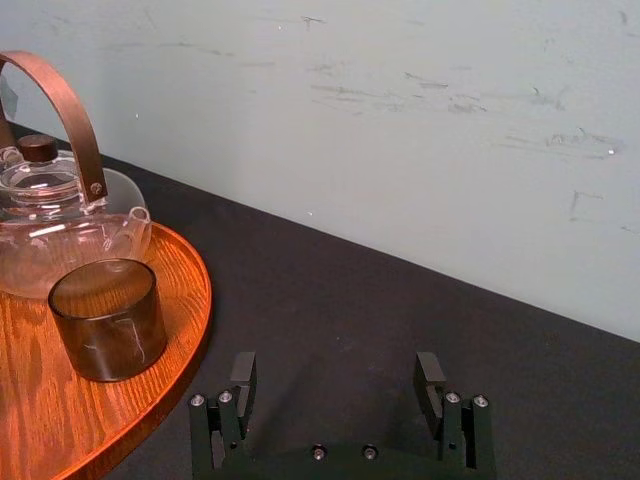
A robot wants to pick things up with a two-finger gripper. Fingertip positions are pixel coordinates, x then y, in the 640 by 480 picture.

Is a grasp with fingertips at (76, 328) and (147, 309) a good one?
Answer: No

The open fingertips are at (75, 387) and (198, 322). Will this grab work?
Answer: No

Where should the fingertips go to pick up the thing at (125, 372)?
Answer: [[40, 339], [175, 300]]

